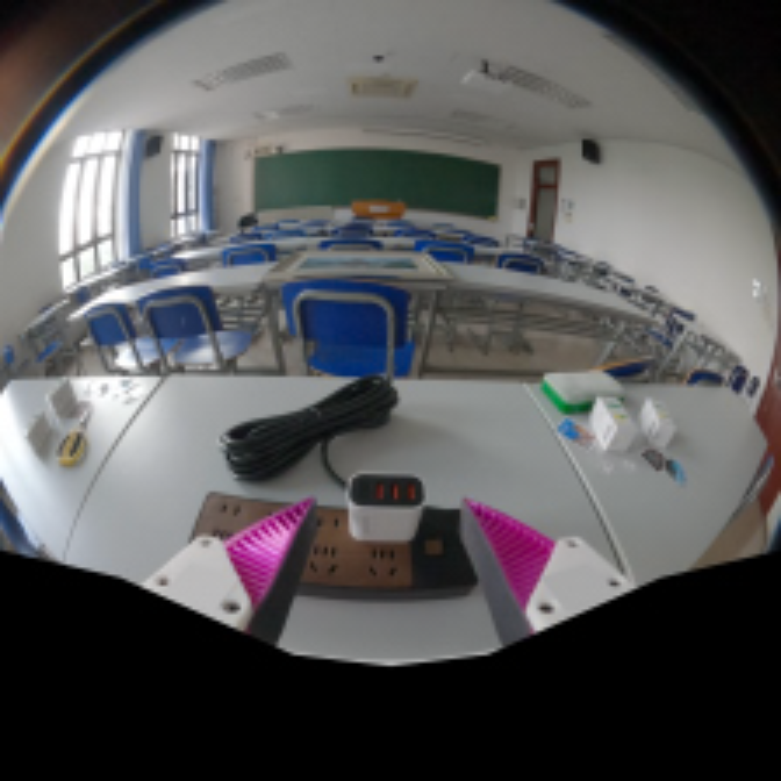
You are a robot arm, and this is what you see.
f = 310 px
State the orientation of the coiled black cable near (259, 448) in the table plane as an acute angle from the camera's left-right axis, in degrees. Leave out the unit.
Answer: 35
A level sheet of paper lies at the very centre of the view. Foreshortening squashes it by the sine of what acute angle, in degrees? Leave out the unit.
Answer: 35
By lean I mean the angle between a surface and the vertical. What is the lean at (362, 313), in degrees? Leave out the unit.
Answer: 7
